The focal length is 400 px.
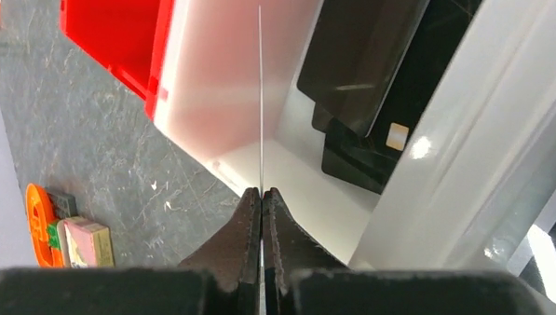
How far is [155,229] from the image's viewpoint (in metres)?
0.370

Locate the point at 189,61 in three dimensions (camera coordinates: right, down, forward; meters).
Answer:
(-0.037, -0.040, 0.166)

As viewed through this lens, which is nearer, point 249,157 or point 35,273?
point 35,273

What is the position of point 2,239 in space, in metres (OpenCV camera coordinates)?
(-0.517, 0.155, 0.738)

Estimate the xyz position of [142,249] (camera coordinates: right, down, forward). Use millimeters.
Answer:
(-135, 91, 396)

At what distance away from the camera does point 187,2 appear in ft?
0.495

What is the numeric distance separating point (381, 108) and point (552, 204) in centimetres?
7.5

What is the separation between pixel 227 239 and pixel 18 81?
656 mm

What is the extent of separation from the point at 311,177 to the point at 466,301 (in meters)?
0.188

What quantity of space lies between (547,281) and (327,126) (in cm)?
11.2

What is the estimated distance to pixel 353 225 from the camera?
19.5 centimetres

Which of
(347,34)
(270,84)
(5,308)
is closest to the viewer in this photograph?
(5,308)

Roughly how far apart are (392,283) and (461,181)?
6.7 cm

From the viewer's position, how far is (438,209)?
0.097 metres

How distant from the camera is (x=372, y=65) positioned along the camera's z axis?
0.598ft

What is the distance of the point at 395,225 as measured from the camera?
10.6 centimetres

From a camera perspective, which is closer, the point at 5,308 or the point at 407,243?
the point at 5,308

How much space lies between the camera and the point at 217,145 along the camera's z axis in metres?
0.206

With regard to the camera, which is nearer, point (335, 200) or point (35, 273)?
point (35, 273)

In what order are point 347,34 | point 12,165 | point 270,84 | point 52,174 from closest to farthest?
point 347,34
point 270,84
point 52,174
point 12,165

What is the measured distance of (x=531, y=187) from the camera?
5.85 inches

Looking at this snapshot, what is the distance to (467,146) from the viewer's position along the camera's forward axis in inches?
3.55

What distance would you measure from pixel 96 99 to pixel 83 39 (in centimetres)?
17.6
